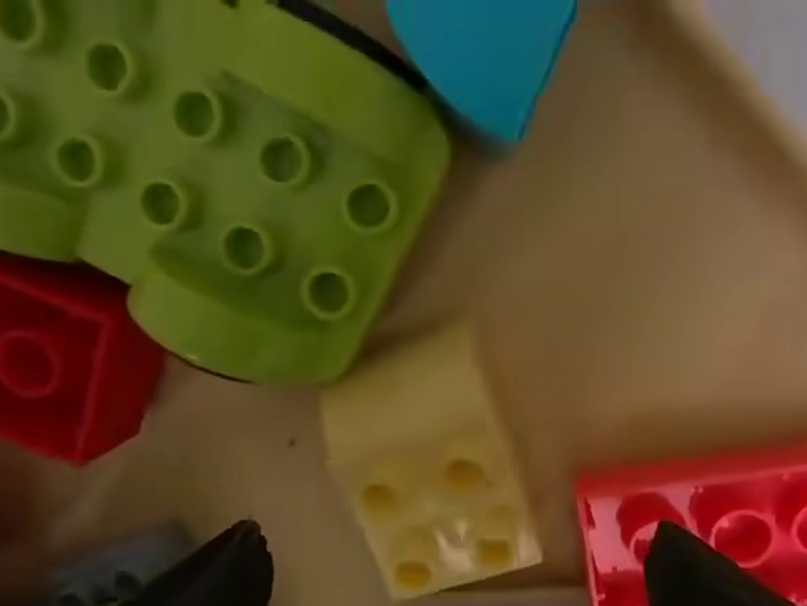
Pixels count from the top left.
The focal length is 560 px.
To get the red brick seen at <58, 358> over to the red block seen at <741, 524>, would it have to go right or left in the image? right
For the gripper to back away from the red brick seen at <58, 358>, is the correct image-space direction up or down? down
Which horizontal direction in the frame leads the yellow block seen at <432, 467> to the red block seen at <741, 524>? right
